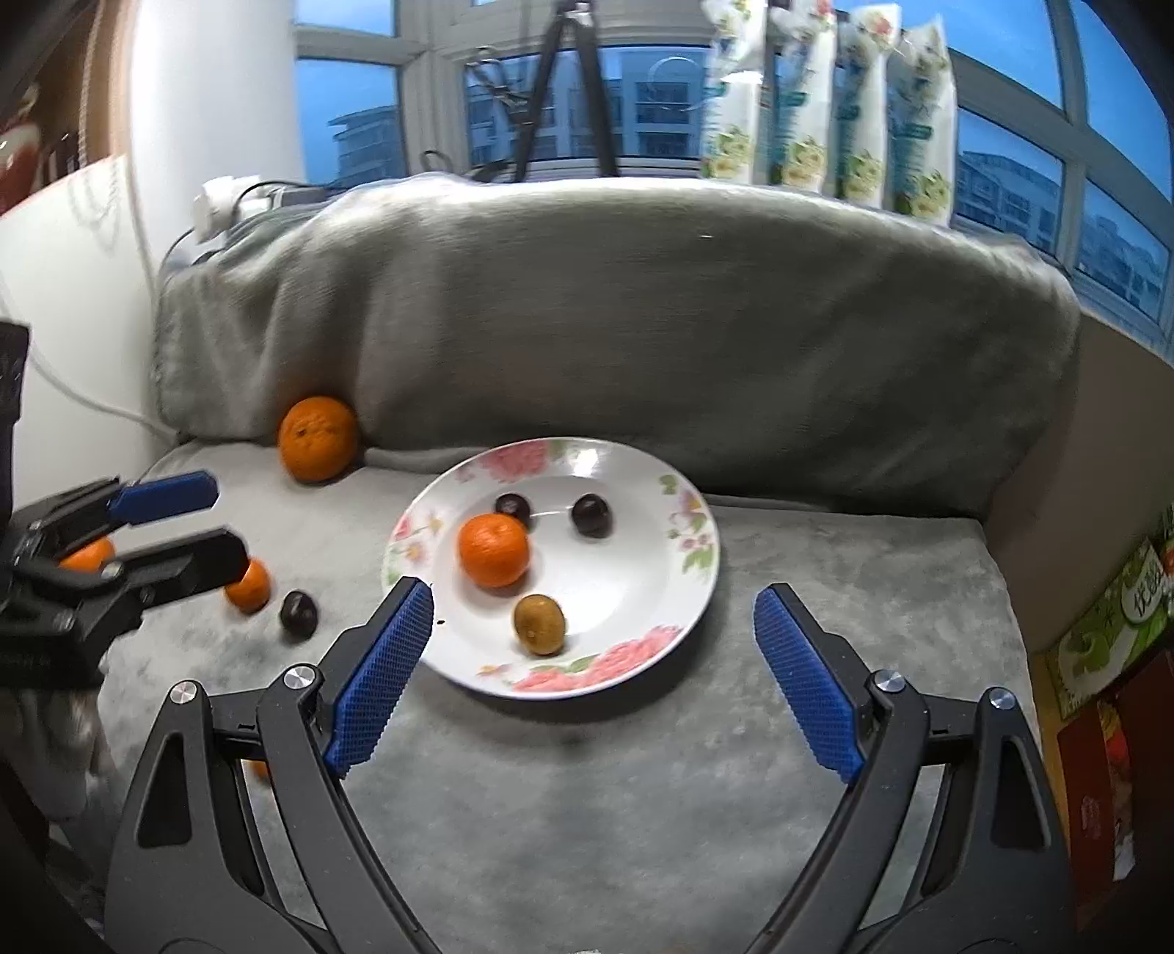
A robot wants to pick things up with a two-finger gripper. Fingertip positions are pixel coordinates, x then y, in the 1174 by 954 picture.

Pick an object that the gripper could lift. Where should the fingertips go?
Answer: [[275, 643], [329, 592]]

